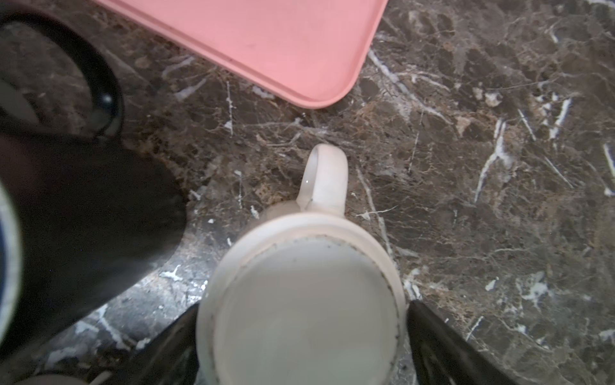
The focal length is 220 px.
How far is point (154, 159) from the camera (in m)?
0.14
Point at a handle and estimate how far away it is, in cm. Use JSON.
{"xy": [323, 189], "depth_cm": 9.3}
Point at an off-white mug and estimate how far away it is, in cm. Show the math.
Pixel: (319, 255)
Edge pixels: (219, 264), (393, 264)
Apparent size = 393 - 219 = 174 px
Physical size ≈ 6.5 cm
Distance = focal length * physical size / apparent size = 220 * 6.5 / 174 = 8.2 cm
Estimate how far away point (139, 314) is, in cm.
14.3
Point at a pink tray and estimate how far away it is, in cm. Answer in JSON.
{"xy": [295, 46], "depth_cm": 15.4}
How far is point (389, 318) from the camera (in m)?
0.08
